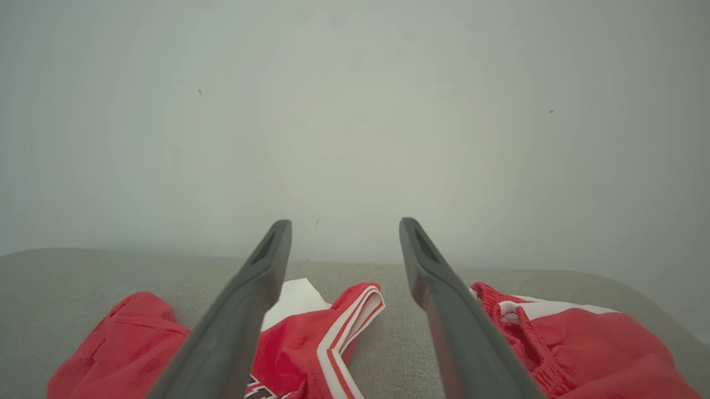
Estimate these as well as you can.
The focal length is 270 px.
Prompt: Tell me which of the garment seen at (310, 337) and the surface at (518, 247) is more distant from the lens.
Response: the surface at (518, 247)

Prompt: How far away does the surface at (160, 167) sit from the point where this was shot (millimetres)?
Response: 525 mm

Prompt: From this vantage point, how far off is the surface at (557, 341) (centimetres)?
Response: 22.5 cm

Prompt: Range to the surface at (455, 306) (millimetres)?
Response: 74 mm

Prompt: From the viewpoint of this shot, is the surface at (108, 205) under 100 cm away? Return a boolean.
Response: true

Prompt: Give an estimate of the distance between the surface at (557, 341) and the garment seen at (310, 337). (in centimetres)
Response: 20.8 cm

